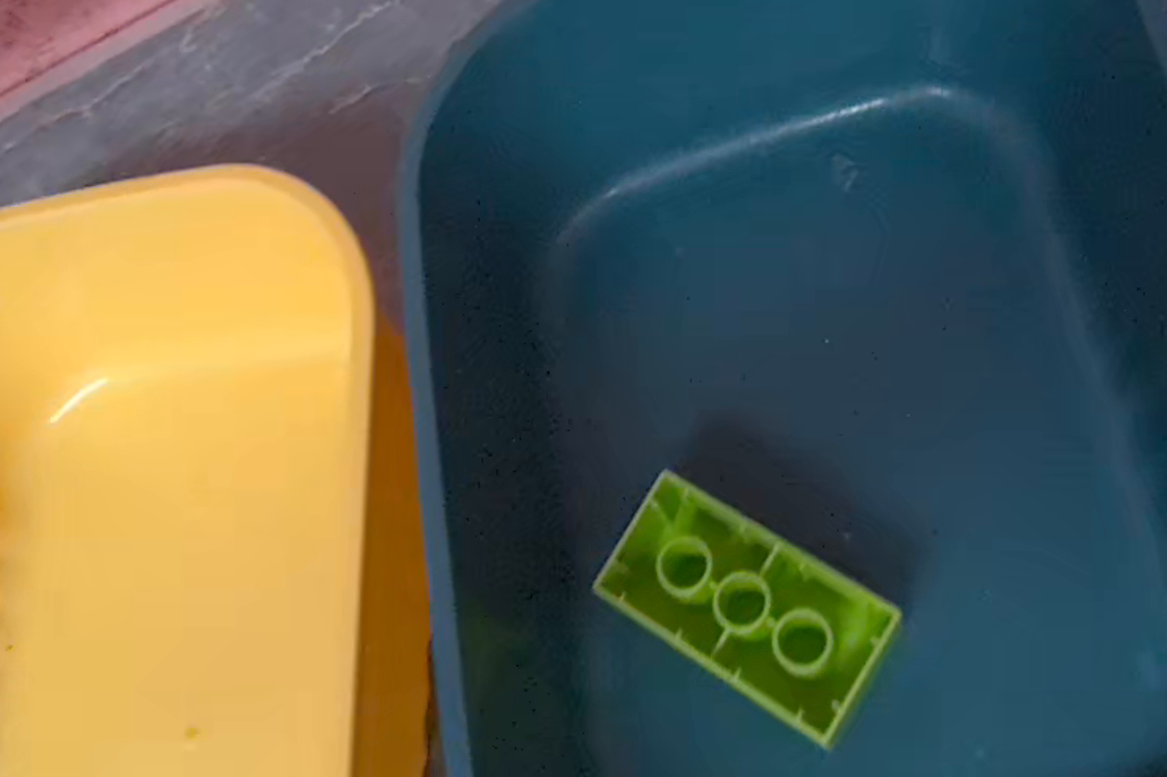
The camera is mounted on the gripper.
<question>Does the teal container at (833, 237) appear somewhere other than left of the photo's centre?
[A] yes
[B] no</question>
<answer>[A]</answer>
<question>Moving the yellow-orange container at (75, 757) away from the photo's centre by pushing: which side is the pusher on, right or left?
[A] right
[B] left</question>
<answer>[A]</answer>
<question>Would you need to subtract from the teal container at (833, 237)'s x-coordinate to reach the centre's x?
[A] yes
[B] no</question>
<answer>[A]</answer>
